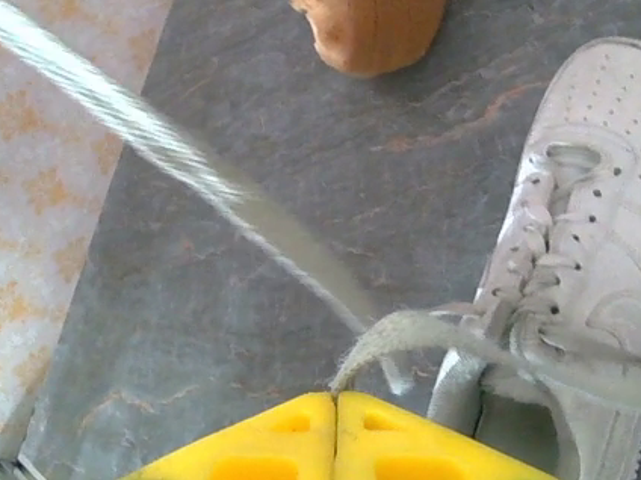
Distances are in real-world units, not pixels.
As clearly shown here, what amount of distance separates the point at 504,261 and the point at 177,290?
14.30 inches

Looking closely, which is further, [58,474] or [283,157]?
[58,474]

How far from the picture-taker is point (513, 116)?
0.38m

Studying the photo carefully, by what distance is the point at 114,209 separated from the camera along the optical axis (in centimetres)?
66.6

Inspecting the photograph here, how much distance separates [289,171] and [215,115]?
0.13 meters

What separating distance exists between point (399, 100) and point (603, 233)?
21.6 cm

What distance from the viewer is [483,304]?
26.1 centimetres

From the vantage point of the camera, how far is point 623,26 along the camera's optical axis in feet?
1.13

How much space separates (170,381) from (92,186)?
1.064 ft

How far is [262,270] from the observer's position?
19.52 inches

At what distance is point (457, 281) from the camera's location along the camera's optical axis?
1.249 ft

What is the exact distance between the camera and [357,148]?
45.9 centimetres

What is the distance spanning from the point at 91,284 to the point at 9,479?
9.27 inches

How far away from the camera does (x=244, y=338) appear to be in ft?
1.61

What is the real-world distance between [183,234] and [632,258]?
16.27 inches

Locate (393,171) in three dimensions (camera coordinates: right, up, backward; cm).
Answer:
(5.4, 5.1, -43.1)

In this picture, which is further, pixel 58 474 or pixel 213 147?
pixel 58 474

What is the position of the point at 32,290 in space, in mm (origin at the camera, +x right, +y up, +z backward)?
(-345, -60, -722)

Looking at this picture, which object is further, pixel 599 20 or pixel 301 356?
pixel 301 356

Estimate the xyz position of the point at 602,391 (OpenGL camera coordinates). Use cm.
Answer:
(11.6, -6.2, -24.2)

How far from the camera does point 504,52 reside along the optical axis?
393 millimetres

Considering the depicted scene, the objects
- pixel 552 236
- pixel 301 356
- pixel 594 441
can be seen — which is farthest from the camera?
pixel 301 356

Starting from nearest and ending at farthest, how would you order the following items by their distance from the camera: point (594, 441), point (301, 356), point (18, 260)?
point (594, 441), point (301, 356), point (18, 260)
